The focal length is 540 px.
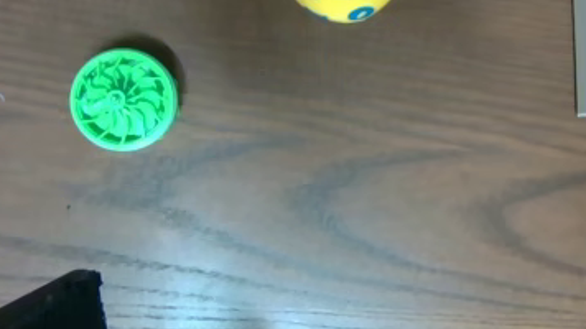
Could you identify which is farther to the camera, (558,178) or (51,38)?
(558,178)

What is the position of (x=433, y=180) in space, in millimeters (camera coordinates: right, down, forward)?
(84, 9, 315)

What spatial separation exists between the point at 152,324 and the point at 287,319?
0.243 feet

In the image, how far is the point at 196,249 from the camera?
310 millimetres

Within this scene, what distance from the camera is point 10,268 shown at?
0.31m

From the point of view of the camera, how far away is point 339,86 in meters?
0.31

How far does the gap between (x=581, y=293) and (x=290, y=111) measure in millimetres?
216

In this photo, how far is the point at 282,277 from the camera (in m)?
0.32

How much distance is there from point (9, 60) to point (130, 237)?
0.11 metres

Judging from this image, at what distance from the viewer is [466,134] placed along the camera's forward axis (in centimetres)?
31.4

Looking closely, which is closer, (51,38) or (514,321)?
(51,38)

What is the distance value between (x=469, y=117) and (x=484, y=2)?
71mm

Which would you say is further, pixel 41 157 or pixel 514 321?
pixel 514 321

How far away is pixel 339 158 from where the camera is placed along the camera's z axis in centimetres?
31.1

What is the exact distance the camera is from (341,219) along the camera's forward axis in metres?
0.31

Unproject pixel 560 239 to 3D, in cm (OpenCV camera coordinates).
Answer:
(16.7, 4.7, 32.3)

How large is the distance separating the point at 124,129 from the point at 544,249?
0.835 ft

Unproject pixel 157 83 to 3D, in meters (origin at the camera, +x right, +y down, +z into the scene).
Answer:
(-0.068, -0.042, 0.277)

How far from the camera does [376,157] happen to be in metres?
0.31

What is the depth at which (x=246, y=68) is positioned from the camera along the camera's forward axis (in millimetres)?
303

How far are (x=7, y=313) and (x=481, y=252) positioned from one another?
285 mm
